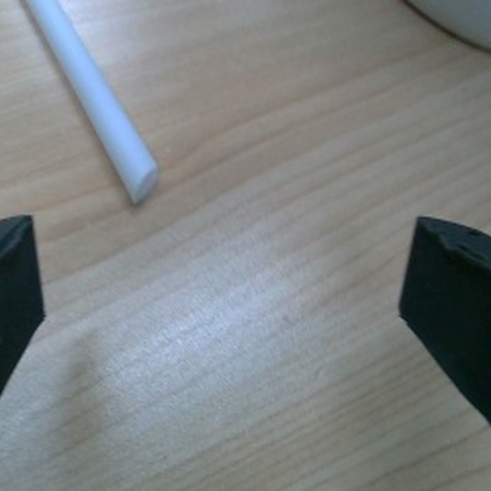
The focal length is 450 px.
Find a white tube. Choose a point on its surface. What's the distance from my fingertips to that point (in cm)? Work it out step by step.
Where the fingertips would meet: pixel (233, 253), depth ~ 11.2 cm
White tube: pixel (125, 148), depth ~ 14.5 cm
Ahead = object depth - fingertip depth = 14.5 - 11.2 = 3.3 cm
Right of the fingertips ~ -3.2 cm
Down from the fingertips ~ -3.4 cm
Total distance = sqrt(ahead**2 + right**2 + down**2) = sqrt(3.3**2 + (-3.2)**2 + (-3.4)**2) = 5.7 cm
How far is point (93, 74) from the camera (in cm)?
16.5
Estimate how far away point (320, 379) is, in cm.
11.9
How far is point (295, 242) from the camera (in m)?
0.139
